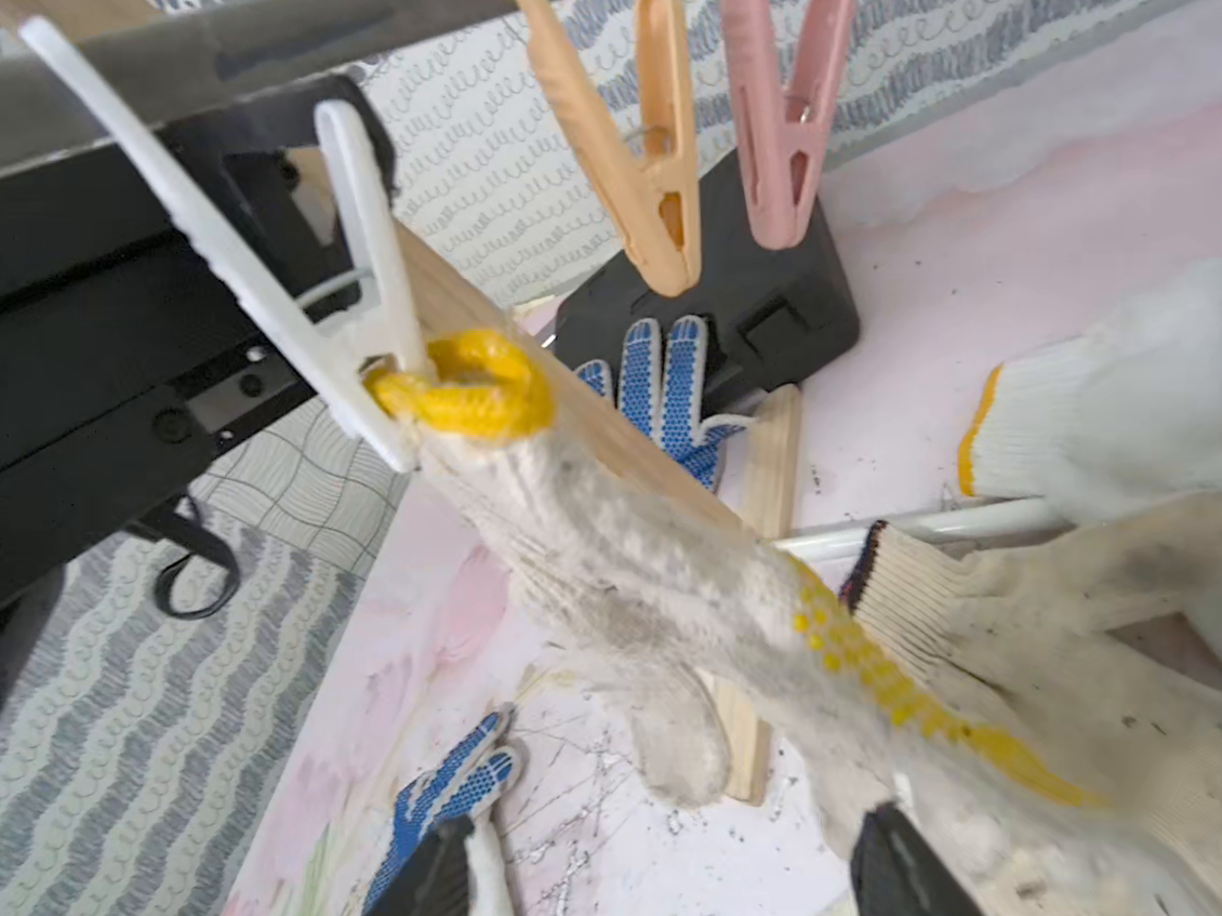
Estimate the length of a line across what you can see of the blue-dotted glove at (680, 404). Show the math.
Physical size ≈ 11.3 cm
Opposite edges: (641, 319), (716, 482)
Size in the image = sqrt((716 - 641)^2 + (482 - 319)^2) = 179 px
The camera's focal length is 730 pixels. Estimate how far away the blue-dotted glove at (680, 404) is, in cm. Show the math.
Depth = focal length * physical size / size in the image = 730 * 11.3 / 179 = 46.1 cm
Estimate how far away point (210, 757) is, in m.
0.726
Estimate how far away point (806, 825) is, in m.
0.326
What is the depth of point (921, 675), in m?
0.302
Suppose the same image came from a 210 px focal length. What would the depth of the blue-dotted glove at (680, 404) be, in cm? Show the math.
Depth = focal length * physical size / size in the image = 210 * 11.3 / 179 = 13.3 cm
